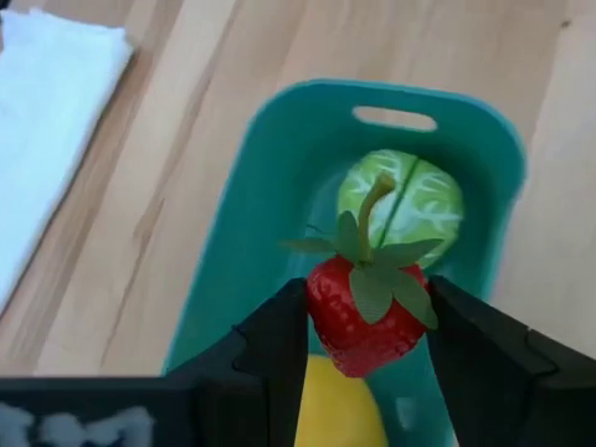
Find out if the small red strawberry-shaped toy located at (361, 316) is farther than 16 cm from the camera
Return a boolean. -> False
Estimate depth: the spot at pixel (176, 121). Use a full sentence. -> The range from the camera to the spot at pixel (176, 121) is 26.0 cm.
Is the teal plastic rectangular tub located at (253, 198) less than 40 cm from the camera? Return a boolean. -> True
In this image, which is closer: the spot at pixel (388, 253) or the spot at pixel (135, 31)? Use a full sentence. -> Between the spot at pixel (388, 253) and the spot at pixel (135, 31), the lens is nearest to the spot at pixel (388, 253).
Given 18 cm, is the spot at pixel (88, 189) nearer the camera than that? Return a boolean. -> False
